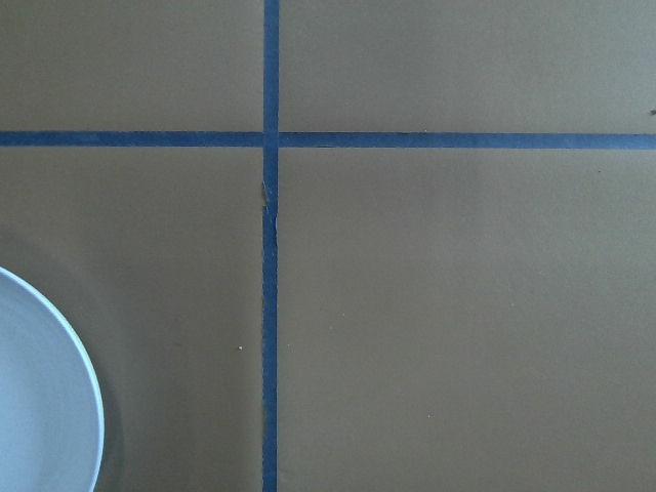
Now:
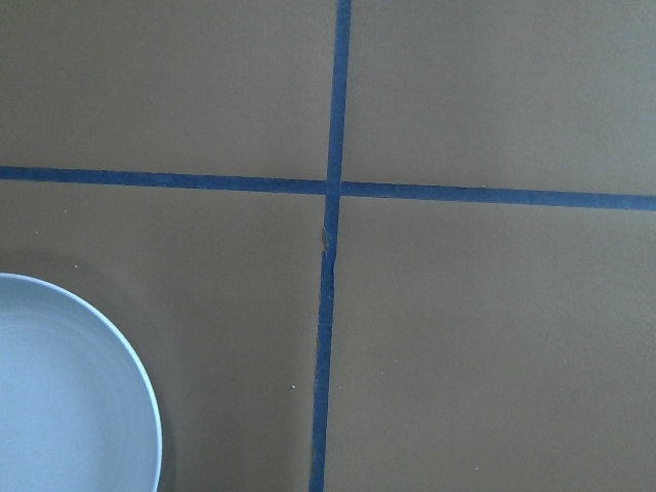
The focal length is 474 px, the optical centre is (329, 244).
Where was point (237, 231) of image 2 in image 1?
[171, 189]
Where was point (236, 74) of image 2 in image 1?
[159, 20]
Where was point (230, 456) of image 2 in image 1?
[178, 423]
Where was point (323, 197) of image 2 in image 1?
[260, 149]
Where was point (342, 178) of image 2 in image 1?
[280, 129]
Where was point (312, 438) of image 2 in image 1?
[262, 398]
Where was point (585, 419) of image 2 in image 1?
[535, 361]
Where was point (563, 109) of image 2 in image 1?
[503, 47]
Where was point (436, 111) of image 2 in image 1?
[374, 53]
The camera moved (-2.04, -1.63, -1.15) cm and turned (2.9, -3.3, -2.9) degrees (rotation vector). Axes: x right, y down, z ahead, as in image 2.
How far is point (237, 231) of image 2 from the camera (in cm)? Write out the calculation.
In image 1: (171, 189)
Lens distortion: small
With the camera's turn undone = (171, 189) rotated by (-2.9, 3.3, 2.9) degrees = (204, 207)
Disparity in x = 204 - 237 = -33 px
Pixels from centre = 204 - 329 = -125 px
Depth = (focal length · move right - pixels from centre · move ahead) / disparity = (474 · (-2.04) - (-125) · (-1.15)) / (-33) = (-966.96 - 143.75) / (-33) = -1110.71 / (-33) = 33.7 cm
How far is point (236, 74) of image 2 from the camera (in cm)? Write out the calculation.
In image 1: (159, 20)
Lens distortion: small
With the camera's turn undone = (159, 20) rotated by (-2.9, 3.3, 2.9) degrees = (203, 45)
Disparity in x = 203 - 236 = -33 px
Pixels from centre = 203 - 329 = -126 px
Depth = (focal length · move right - pixels from centre · move ahead) / disparity = (474 · (-2.04) - (-126) · (-1.15)) / (-33) = (-966.96 - 144.9) / (-33) = -1111.86 / (-33) = 33.7 cm
